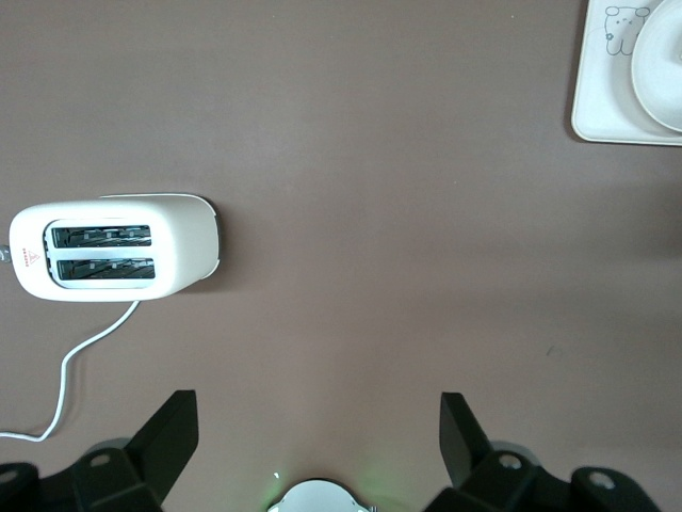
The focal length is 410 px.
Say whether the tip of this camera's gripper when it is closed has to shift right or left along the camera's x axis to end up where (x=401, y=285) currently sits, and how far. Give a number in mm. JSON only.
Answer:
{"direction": "right", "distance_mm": 102}

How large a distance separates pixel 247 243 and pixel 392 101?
0.31m

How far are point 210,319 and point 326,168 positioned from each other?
1.039ft

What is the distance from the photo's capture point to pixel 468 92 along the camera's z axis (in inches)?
23.95

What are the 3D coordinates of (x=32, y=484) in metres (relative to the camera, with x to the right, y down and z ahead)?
(-0.074, 0.053, 0.097)

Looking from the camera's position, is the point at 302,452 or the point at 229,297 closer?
the point at 229,297

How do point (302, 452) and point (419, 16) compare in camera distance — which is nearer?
point (419, 16)

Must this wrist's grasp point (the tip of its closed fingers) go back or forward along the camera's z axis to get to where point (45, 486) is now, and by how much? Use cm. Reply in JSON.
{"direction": "back", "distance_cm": 6.3}

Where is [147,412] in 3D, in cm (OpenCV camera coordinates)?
(-35.1, 27.0, 73.1)

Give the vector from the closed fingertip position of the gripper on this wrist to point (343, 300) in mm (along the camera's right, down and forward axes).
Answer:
(9, 2, 511)

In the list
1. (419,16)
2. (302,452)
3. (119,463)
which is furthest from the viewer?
(302,452)

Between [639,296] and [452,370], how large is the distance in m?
0.32

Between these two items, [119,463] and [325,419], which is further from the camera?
[325,419]

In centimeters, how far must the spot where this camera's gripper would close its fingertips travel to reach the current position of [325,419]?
59.2

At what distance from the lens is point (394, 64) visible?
60.6 centimetres

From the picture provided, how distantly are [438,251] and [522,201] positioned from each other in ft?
0.49

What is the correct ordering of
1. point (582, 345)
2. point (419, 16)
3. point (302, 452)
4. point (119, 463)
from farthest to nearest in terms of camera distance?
point (302, 452), point (582, 345), point (419, 16), point (119, 463)

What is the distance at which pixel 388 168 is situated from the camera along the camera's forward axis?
63.4 centimetres

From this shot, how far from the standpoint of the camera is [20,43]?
626 mm

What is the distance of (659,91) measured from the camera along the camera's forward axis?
59.3cm

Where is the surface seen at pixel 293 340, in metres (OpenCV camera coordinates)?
(-0.085, 0.134, 0.692)

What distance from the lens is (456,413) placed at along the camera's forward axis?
13.3 cm

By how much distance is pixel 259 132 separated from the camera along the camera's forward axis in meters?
0.63

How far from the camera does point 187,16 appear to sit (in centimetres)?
60.8

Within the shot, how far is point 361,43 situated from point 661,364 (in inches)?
27.46

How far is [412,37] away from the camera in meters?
0.60

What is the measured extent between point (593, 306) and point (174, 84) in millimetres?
743
